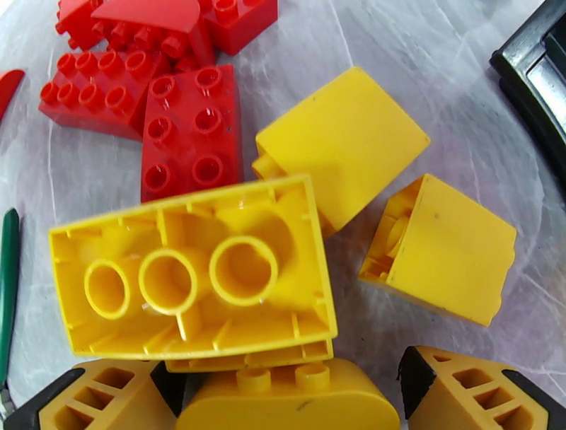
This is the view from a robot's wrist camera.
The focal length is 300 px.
Q: distance between the spot at pixel (505, 351) and the long yellow brick at (190, 283)?
A: 3.0 inches
B: 5.2 inches
C: 8.9 inches
-> B
Relative to the round-backed yellow brick at (298, 414), how far back does the desk at (439, 78) sit?
A: 2.0 inches
B: 4.3 inches
C: 1.0 inches
D: 8.9 inches
-> A
Which object lies further away from the lens, the spot at pixel (509, 100) or the spot at pixel (291, 192)?
A: the spot at pixel (291, 192)
B: the spot at pixel (509, 100)
-> B
Does the long yellow brick at (190, 283) lie farther from the camera than the spot at pixel (460, 139)?
A: Yes
B: No
-> B
Which of the spot at pixel (221, 399) and the spot at pixel (505, 351) is the camera farther from?
A: the spot at pixel (221, 399)
B: the spot at pixel (505, 351)
-> B
